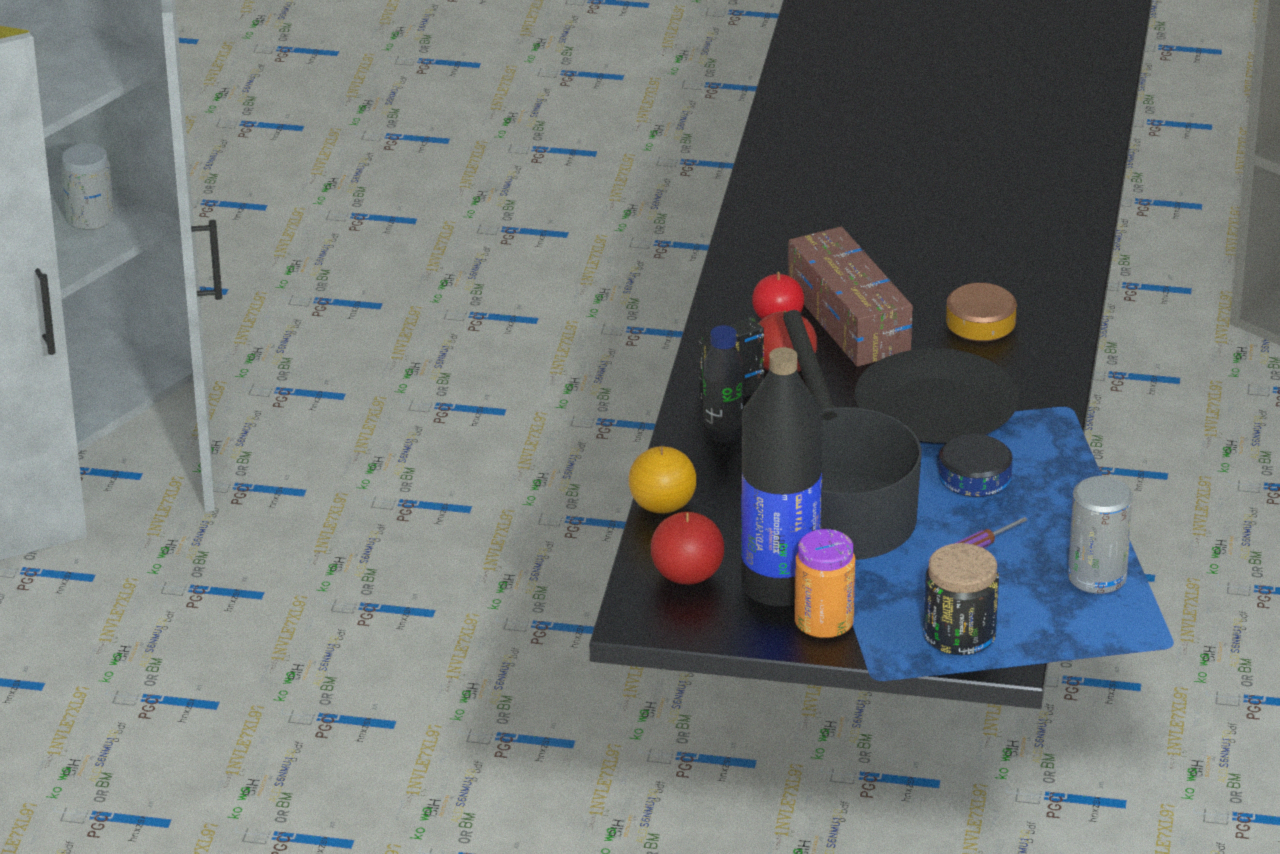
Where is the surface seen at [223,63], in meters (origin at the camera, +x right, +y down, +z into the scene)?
(-0.705, -0.615, 7.040)

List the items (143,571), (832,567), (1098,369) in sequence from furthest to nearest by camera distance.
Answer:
1. (1098,369)
2. (143,571)
3. (832,567)

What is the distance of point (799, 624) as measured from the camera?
461.6 centimetres

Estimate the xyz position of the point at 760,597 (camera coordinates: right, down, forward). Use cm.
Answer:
(13.5, 19.1, 466.4)

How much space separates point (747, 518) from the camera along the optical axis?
461.9cm

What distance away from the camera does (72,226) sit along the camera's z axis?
6.100 meters

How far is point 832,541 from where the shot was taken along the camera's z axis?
15.014 ft

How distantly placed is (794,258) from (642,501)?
0.506m

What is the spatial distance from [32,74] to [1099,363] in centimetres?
173.3

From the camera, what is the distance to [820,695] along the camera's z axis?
565.6 centimetres

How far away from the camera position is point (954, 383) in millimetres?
5005

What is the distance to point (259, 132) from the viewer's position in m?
6.857

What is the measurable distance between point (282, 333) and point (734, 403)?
1630 millimetres

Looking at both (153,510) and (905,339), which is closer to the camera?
(905,339)

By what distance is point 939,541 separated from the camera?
475.6 centimetres

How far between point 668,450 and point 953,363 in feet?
1.419

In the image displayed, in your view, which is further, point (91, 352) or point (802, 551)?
point (91, 352)

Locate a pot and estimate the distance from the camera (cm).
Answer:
[861,464], 484.7 cm

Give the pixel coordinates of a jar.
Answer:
(825, 583)
